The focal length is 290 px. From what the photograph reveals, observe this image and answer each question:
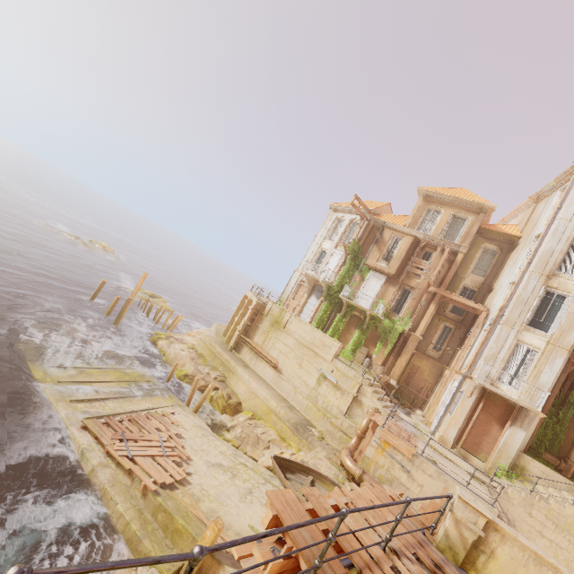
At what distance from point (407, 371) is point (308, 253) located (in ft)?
50.9

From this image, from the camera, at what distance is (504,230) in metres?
24.2

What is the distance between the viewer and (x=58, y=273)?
33219 millimetres

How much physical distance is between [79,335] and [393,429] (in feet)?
73.0

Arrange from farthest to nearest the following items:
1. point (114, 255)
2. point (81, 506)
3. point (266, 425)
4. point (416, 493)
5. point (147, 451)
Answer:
point (114, 255), point (266, 425), point (416, 493), point (147, 451), point (81, 506)

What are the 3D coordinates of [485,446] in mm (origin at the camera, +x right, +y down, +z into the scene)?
(11767, 9430, 17000)

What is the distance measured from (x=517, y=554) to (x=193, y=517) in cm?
945

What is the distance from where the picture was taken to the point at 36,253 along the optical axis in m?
35.6

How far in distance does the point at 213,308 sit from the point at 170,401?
46.5 m

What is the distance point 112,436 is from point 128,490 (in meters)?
2.62

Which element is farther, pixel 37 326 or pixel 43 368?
pixel 37 326

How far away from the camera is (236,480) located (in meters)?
13.1

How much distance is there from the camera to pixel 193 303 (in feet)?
186

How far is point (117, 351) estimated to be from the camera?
21609 millimetres

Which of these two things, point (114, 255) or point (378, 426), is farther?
point (114, 255)

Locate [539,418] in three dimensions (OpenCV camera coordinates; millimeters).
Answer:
(14446, 7518, 16422)

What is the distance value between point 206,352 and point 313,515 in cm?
2163

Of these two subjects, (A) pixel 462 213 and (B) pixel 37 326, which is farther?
(A) pixel 462 213

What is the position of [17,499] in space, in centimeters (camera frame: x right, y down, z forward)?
(-913, 719, 973)

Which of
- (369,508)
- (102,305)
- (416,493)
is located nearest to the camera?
(369,508)

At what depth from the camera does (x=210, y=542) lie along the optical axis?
28.6 feet

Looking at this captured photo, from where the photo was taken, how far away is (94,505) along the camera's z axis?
1050 centimetres

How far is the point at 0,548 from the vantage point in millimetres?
8336
